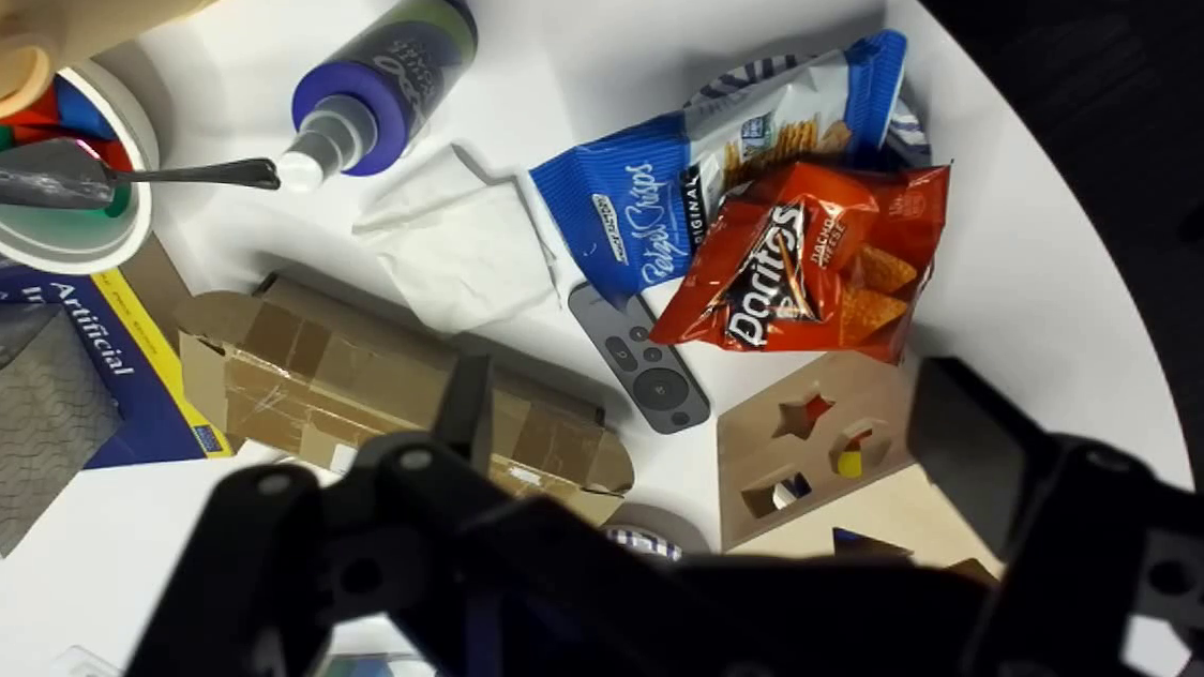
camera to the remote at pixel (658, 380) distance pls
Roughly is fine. approximately 55 cm
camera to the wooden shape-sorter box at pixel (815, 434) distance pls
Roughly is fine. approximately 48 cm
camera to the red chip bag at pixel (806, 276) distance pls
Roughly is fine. approximately 41 cm
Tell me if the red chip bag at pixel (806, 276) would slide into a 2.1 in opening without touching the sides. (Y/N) N
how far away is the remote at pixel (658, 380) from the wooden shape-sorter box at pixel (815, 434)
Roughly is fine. approximately 11 cm
